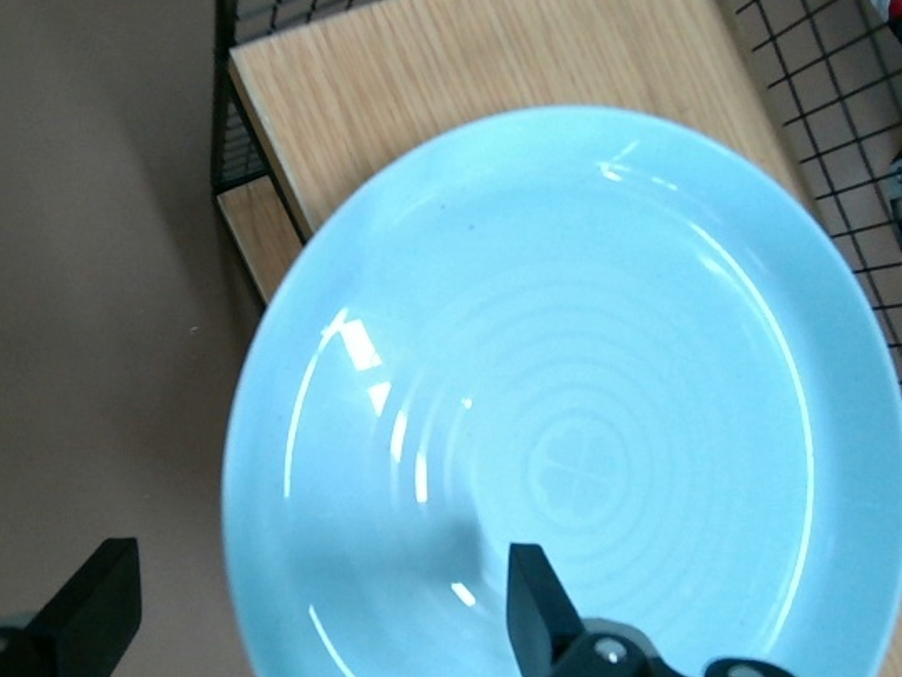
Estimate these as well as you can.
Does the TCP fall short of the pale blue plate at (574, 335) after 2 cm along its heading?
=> nope
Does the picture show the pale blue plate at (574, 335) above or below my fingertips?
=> above
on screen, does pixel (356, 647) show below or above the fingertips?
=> below
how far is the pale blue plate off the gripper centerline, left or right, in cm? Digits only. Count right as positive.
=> +6.3
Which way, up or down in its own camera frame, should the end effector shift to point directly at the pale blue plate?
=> up
